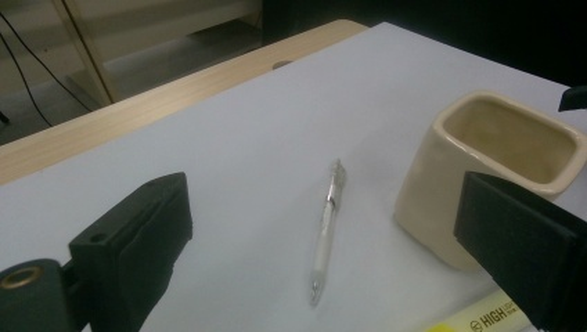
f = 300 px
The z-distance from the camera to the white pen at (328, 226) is 25.9cm.
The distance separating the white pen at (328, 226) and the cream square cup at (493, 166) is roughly 13.2cm.
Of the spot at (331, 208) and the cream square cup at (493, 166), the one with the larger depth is the spot at (331, 208).
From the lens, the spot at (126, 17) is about 126.5cm away.
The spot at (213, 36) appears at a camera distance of 193.1cm.
